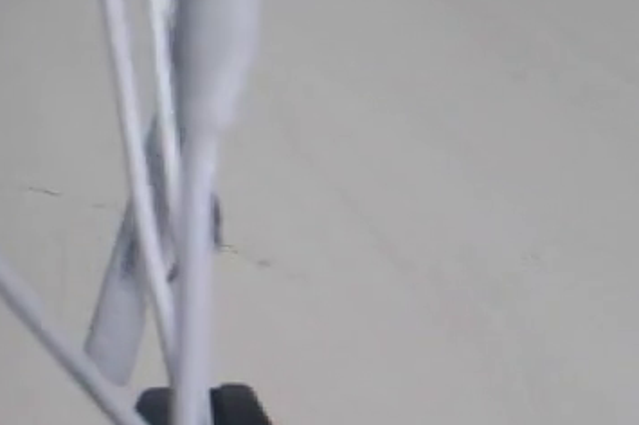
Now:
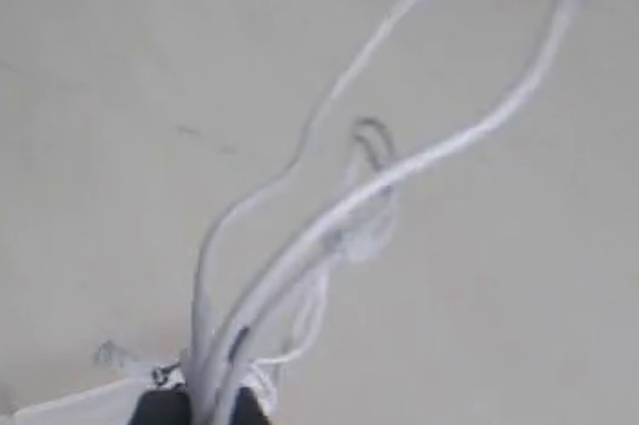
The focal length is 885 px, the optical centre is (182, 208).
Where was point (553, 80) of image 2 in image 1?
[592, 144]
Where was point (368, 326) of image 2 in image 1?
[416, 420]
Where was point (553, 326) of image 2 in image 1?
[619, 409]
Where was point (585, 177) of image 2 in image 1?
[638, 244]
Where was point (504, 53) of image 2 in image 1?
[538, 120]
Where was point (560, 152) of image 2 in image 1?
[608, 219]
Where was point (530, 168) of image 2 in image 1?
[576, 238]
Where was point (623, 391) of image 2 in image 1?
out of view
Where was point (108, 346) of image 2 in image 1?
out of view
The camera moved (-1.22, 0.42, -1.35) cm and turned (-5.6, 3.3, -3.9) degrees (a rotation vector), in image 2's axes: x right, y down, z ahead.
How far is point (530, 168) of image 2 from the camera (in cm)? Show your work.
Same point in image 1: (576, 238)
Lens distortion: small
Corrected for the turn = (576, 238) rotated by (5.6, -3.3, 3.9) degrees = (516, 176)
Parallax in x = 516 - 530 = -14 px
Pixels from centre = 516 - 182 = 334 px
Depth = (focal length * move right - pixels from centre * move ahead) / parallax = (885 * (-1.22) - 334 * (-1.35)) / (-14) = (-1079.7 - (-450.9)) / (-14) = -628.8 / (-14) = 44.9 cm
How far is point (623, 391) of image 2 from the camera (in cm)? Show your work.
Same point in image 1: out of view, so can't triangulate
Depth by eye ~ 37.0 cm
